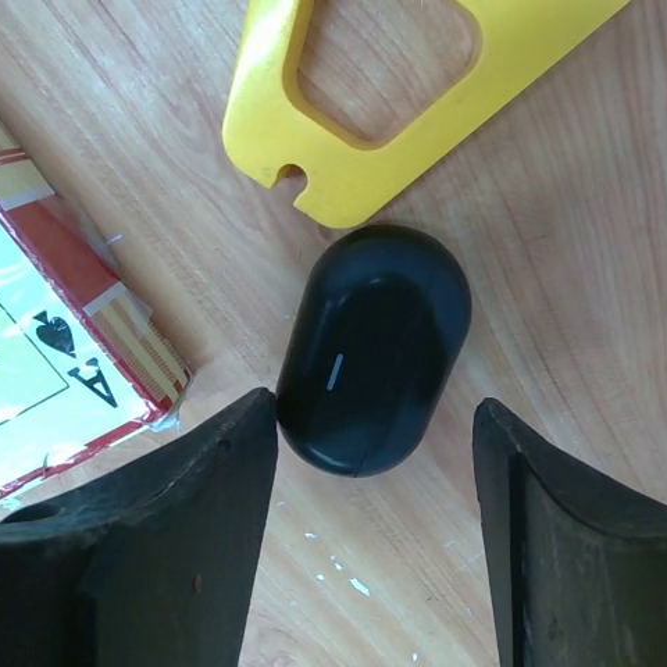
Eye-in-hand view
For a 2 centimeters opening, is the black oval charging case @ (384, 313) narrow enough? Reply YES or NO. NO.
